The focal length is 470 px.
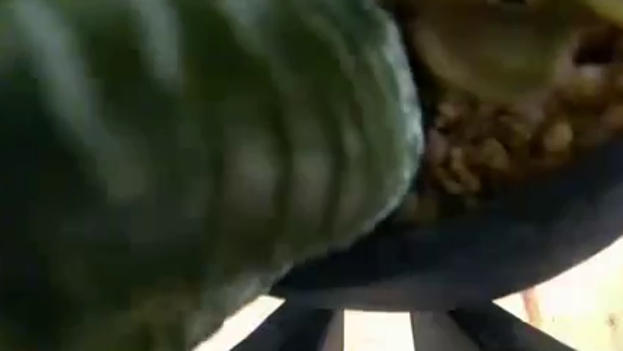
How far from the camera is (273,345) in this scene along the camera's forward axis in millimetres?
64

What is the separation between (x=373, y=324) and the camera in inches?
4.69

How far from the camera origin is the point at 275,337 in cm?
6.6

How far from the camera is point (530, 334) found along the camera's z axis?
0.218 feet

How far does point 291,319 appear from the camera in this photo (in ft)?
0.236

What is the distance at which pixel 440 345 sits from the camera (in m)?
0.080
